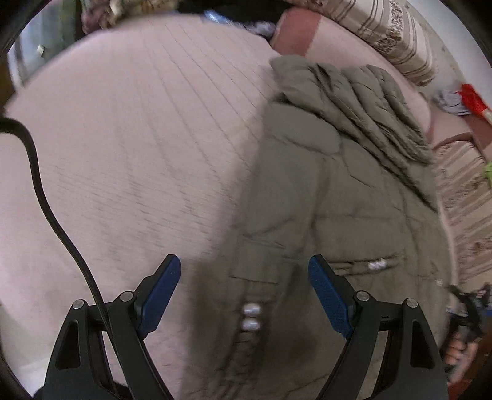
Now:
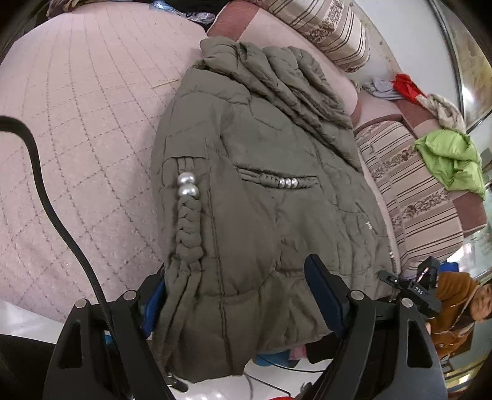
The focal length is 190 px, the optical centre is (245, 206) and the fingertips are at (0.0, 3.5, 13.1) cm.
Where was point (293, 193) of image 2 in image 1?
[379, 274]
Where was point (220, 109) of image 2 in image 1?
[316, 173]
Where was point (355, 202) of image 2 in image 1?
[431, 262]
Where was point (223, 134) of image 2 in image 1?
[317, 216]
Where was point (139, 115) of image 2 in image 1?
[213, 183]
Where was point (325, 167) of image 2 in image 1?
[410, 224]
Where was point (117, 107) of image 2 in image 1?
[182, 172]
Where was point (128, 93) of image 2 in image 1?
[193, 145]
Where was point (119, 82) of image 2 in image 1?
[180, 127]
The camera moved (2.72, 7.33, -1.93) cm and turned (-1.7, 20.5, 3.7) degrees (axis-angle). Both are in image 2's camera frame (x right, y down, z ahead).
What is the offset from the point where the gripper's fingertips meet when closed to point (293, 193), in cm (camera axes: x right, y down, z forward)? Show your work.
In image 1: (379, 274)
Lens distortion: too large to triangulate
Depth by eye ≈ 20.0 cm
Right of the camera ≈ 5.3 cm
Down from the camera ≈ -1.4 cm
Offset = (right, down, depth) − fingertips = (5.3, -1.4, 20.0) − (0.0, 3.5, 13.1) = (5.3, -4.9, 6.9) cm
Between the fingers? no
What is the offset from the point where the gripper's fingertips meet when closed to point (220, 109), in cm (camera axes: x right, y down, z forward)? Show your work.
In image 1: (316, 173)
Lens distortion: too large to triangulate
Depth by eye ≈ 18.0 cm
Right of the camera ≈ -2.6 cm
Down from the camera ≈ -10.2 cm
Offset = (right, down, depth) − fingertips = (-2.6, -10.2, 18.0) − (0.0, 3.5, 13.1) = (-2.6, -13.7, 4.9) cm
Between the fingers? no
